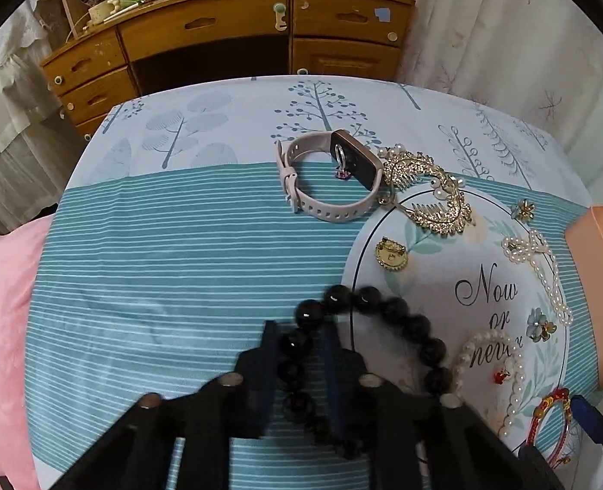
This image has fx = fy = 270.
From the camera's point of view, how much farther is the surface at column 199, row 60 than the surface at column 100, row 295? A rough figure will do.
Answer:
about 53 cm
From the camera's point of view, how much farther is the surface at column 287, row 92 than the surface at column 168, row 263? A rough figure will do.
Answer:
about 8 cm
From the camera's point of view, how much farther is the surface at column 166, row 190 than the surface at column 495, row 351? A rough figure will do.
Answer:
about 5 cm
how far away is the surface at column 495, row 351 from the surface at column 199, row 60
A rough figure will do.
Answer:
about 96 cm
